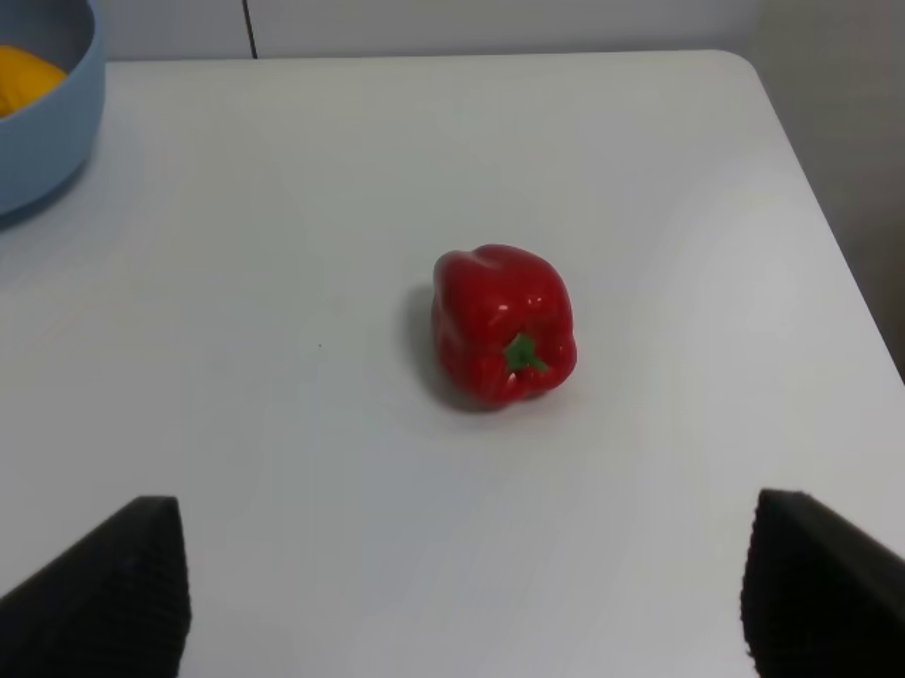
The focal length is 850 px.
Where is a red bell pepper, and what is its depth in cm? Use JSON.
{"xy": [501, 317], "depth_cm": 42.9}
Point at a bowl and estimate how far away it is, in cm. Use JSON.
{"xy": [48, 134], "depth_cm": 49.1}
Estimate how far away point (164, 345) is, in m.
0.494
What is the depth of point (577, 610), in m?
0.393
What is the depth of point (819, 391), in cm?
47.1
